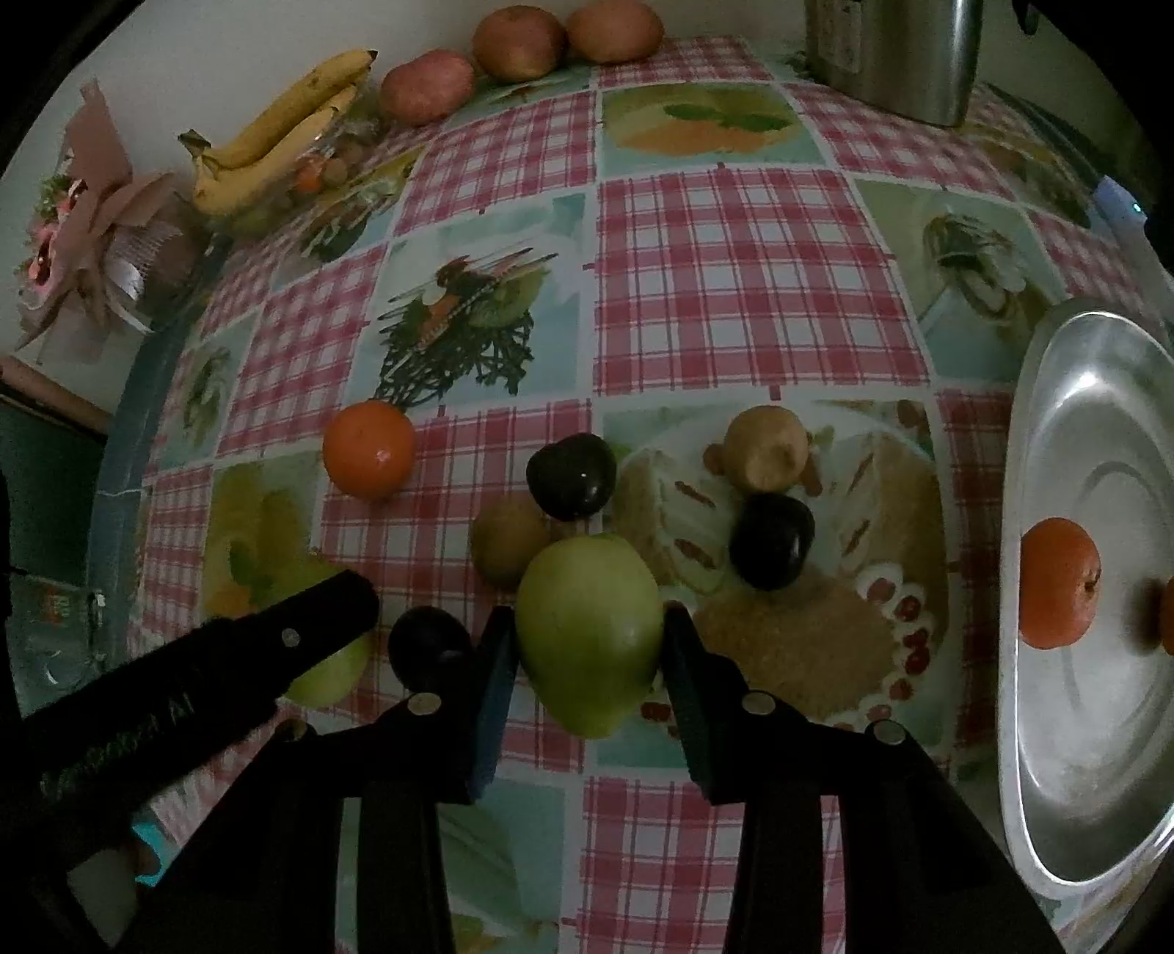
Which horizontal direction in the frame leads the green pear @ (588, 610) to the orange @ (368, 445)?
[A] left
[B] right
A
On screen, must the green pear move down or up to reach the orange @ (368, 445)?
[A] up
[B] down
A
is the green pear more than 2 cm across
[A] Yes
[B] No
A
